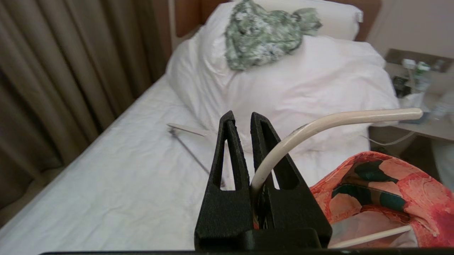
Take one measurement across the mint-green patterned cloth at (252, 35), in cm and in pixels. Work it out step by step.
Physical size ≈ 31.1 cm
Endpoints: (225, 32), (301, 42)
Size in the image = √((301 - 225)² + (42 - 32)²) = 77 px
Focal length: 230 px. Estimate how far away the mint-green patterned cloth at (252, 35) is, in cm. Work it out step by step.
Distance = focal length × physical size / size in the image = 230 × 31.1 / 77 = 92.9 cm
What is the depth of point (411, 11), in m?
1.26
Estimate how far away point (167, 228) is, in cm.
76.8
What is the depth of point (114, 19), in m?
1.59
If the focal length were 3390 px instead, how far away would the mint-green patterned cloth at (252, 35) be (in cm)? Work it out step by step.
Distance = focal length × physical size / size in the image = 3390 × 31.1 / 77 = 1369.2 cm
